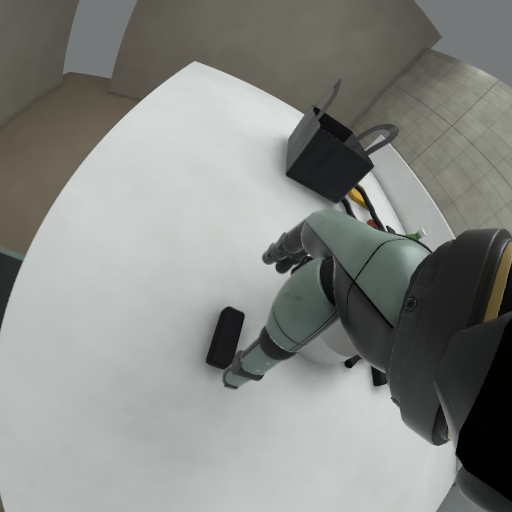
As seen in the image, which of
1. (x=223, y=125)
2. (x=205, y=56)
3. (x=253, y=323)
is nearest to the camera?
(x=253, y=323)

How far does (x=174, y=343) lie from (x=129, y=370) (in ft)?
0.163

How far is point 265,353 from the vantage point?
0.108 meters

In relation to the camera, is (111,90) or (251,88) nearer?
(251,88)

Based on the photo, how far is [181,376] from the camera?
0.174 metres

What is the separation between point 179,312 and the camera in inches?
8.06

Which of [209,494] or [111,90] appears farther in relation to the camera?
[111,90]

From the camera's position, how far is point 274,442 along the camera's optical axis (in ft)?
0.576

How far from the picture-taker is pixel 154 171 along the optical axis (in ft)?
0.905

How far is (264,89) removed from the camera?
62.10 inches

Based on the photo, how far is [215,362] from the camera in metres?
0.179

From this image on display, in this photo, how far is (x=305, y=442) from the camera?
18.8cm

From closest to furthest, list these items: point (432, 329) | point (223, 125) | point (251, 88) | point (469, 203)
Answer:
point (432, 329) → point (223, 125) → point (251, 88) → point (469, 203)

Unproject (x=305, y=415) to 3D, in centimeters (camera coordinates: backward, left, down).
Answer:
(-20.8, -5.7, 18.2)

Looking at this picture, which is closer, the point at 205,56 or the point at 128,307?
the point at 128,307

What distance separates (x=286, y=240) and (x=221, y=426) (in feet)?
0.580

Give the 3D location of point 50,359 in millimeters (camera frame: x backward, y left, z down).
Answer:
(-116, 170, 86)

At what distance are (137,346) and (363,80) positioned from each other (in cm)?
234.0

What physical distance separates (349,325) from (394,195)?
1.044 metres

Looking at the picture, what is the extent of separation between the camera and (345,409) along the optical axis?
23.6 centimetres

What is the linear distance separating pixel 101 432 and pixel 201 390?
0.101 meters

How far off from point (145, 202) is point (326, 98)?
2093 mm

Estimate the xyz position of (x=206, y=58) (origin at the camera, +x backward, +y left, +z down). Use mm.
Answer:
(-1298, 401, -1600)
